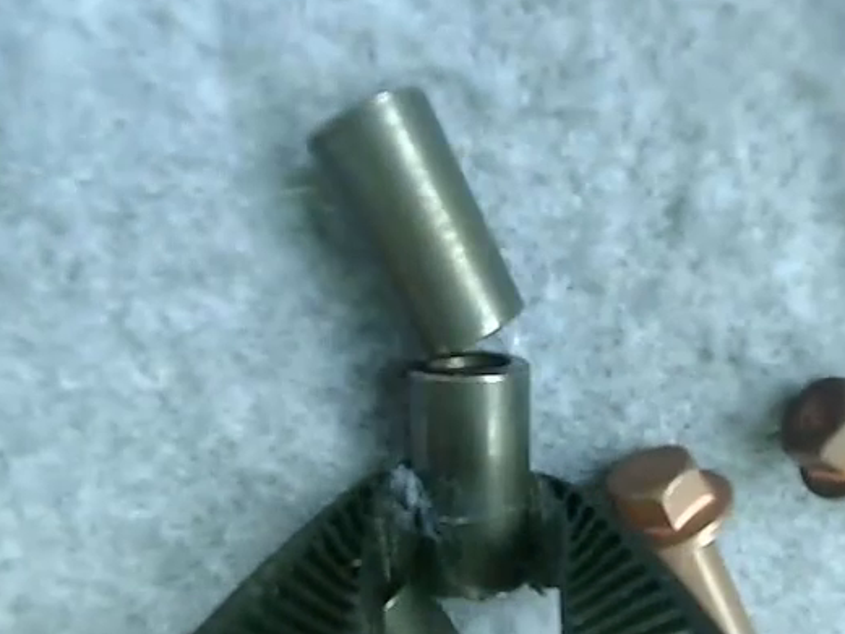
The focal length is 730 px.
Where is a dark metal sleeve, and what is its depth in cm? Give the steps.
Pixel: (385, 149)
Endpoints: (358, 105), (490, 333)
Size in the image = sqrt((490 - 358)^2 + (333 - 105)^2) = 263 px
Physical size ≈ 3.4 cm
Depth = focal length * physical size / size in the image = 730 * 3.4 / 263 = 9.4 cm
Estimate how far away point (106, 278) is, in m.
0.110
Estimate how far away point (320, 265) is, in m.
0.111
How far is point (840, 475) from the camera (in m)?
0.107
